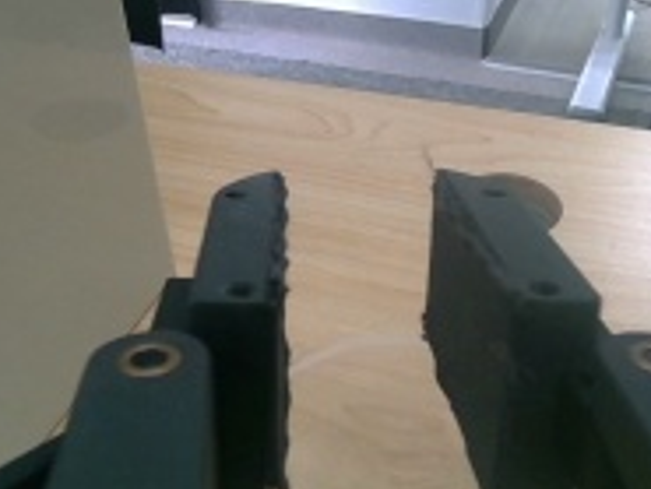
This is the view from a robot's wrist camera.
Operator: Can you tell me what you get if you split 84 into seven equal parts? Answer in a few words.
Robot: Twelve in each part
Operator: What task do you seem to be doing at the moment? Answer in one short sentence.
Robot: I seem to be holding my empty gripper open over a table, with no clear task under way.
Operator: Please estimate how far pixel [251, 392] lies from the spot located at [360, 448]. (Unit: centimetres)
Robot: ~20 cm
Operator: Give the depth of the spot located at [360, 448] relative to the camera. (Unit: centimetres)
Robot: Depth: 27 cm.
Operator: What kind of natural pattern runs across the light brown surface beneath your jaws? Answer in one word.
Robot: Woodgrain
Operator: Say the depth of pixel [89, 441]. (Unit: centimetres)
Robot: About 6 cm from the camera.
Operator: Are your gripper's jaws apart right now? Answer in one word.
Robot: Yes
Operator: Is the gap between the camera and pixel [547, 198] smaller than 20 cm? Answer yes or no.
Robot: No
